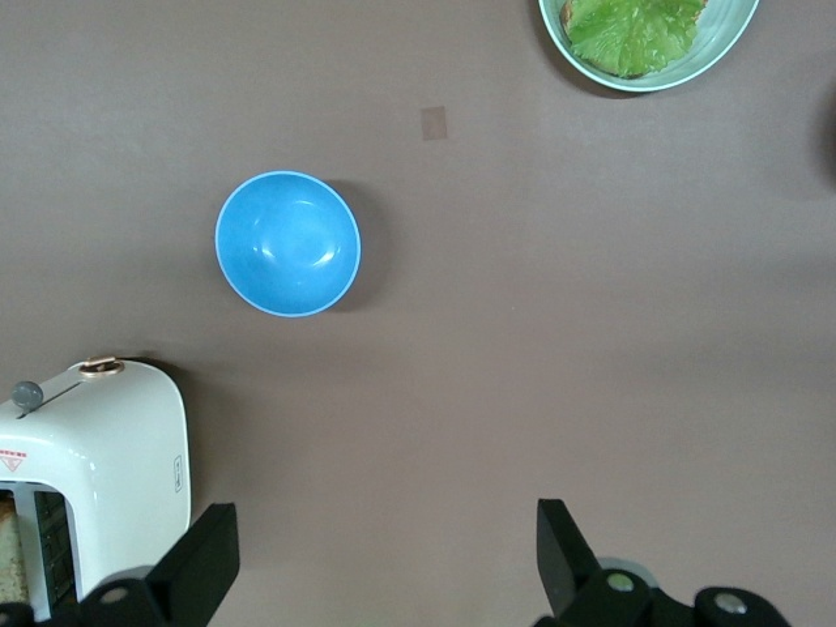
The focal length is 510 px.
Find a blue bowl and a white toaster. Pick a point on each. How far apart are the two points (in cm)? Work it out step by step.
Blue bowl: at (285, 231), depth ≈ 51.4 cm
White toaster: at (94, 447), depth ≈ 42.6 cm
Offset in the image plane ≈ 24.2 cm
Depth offset = 51.4 − 42.6 = 8.8 cm
Straight-line distance = √(offset in the image plane² + depth offset²) = √(24.2² + 8.8²) = 25.8 cm
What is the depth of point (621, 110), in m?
0.489
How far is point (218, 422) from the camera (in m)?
0.578
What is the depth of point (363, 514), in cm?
60.2
